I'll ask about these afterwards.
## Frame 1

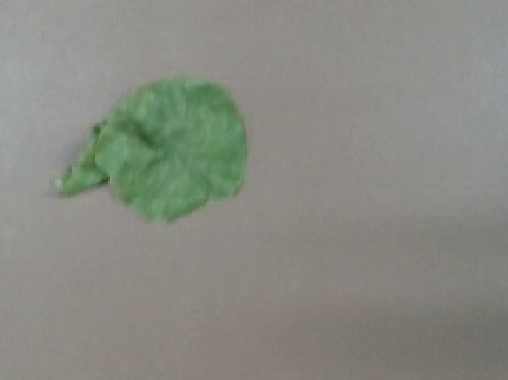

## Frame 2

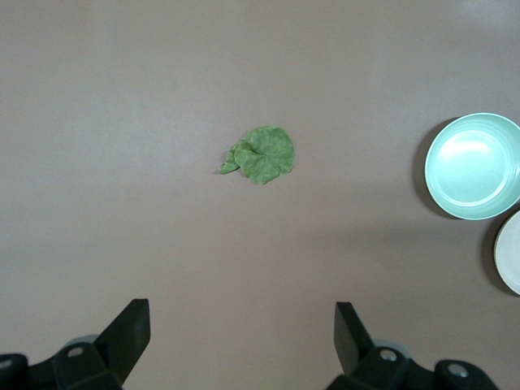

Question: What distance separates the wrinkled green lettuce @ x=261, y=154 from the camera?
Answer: 0.602 m

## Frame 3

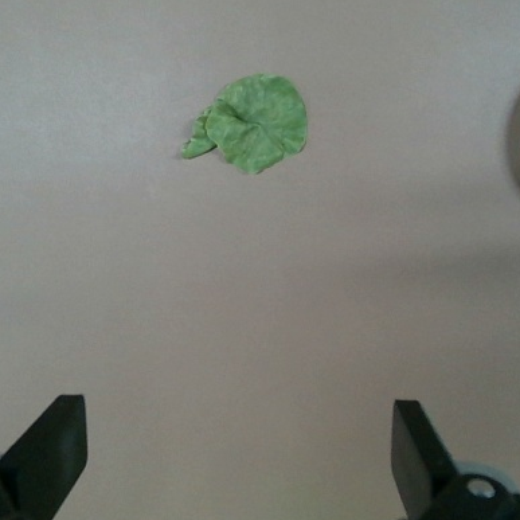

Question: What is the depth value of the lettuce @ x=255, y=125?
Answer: 0.591 m

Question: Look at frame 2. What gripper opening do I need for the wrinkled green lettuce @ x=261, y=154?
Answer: 0.120 m

